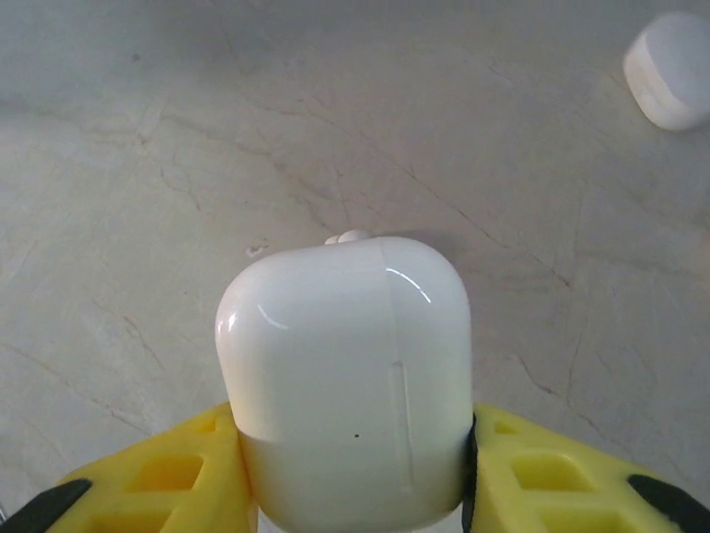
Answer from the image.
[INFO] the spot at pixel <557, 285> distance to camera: 8.6 inches.
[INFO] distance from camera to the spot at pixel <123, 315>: 8.5 inches.
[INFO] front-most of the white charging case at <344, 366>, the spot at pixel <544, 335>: The white charging case at <344, 366>.
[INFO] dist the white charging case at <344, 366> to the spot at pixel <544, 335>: 6.9 inches.
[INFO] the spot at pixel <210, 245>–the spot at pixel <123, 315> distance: 2.2 inches.
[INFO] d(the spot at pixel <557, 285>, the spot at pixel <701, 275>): 2.9 inches.
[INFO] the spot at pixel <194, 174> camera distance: 9.2 inches.
